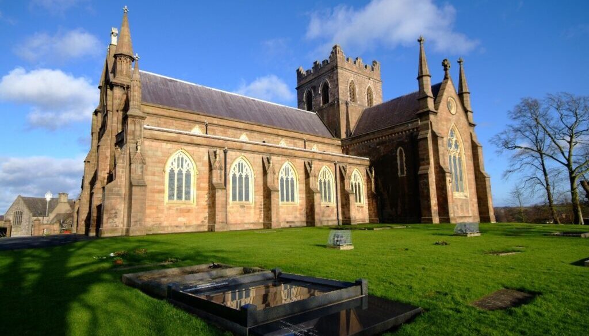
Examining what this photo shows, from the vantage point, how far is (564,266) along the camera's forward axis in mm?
8578

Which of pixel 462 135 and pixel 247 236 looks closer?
pixel 247 236

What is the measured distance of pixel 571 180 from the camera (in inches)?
1188

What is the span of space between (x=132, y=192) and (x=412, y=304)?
19.6m

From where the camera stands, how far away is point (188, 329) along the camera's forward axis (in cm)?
455

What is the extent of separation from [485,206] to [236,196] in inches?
971

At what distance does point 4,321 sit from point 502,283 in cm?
853

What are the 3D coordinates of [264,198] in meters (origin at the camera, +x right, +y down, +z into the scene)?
(-2.42, 2.49, 28.30)

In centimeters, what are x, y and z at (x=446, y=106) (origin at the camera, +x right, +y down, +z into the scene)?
(1508, -610, 3438)

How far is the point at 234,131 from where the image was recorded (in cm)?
3262

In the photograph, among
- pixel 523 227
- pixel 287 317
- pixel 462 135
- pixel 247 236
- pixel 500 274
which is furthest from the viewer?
pixel 462 135

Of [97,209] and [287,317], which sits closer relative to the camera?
[287,317]

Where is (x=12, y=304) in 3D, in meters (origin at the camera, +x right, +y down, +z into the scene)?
(-4.81, 2.32, 5.91)

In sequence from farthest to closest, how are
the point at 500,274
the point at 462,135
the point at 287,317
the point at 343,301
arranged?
the point at 462,135 → the point at 500,274 → the point at 343,301 → the point at 287,317

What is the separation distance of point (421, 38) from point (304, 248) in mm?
28021

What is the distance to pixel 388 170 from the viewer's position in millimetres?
35000

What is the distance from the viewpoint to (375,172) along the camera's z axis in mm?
36406

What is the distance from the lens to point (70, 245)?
51.8 feet

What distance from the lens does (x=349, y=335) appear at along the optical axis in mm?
4062

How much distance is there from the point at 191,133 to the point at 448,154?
24.2 meters

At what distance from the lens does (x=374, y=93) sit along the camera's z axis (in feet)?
158

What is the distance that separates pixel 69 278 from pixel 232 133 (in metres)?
24.9

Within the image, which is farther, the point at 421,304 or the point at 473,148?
the point at 473,148
